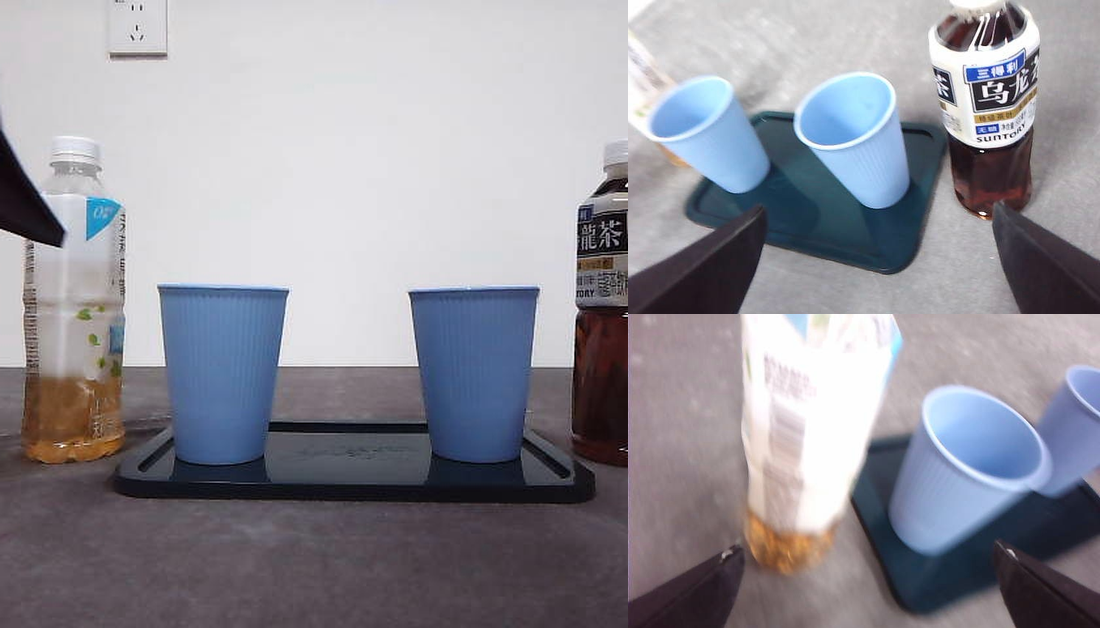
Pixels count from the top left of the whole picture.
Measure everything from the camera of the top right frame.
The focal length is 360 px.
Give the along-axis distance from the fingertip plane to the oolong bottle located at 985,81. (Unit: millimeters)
about 88 millimeters
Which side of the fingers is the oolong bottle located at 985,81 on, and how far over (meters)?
0.056 meters to the right
